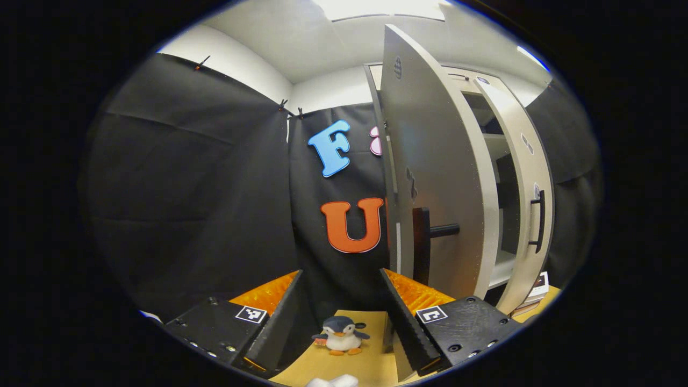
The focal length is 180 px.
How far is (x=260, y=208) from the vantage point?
70.1 cm

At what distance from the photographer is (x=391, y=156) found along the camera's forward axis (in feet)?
1.082

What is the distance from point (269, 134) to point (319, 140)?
30.3cm

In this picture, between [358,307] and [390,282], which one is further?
[358,307]

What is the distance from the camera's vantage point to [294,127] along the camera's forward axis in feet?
3.222

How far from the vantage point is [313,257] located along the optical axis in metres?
0.888

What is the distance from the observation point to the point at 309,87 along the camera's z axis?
1.399 m

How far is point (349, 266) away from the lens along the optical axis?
0.848 m

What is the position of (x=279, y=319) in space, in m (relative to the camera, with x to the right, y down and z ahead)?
(-0.036, 0.080, 0.069)

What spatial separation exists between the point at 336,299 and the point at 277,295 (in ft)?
3.177

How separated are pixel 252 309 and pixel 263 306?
0.012 m

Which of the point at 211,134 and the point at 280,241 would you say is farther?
the point at 280,241

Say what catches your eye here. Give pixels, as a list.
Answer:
- toy penguin (339, 336)

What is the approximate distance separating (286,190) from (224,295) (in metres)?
0.668

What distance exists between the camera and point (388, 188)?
0.324 meters

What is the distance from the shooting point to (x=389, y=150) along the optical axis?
0.329 meters

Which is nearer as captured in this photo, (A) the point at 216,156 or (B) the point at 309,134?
(A) the point at 216,156

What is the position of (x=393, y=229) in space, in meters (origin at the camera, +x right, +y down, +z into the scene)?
(0.096, 0.075, 0.314)
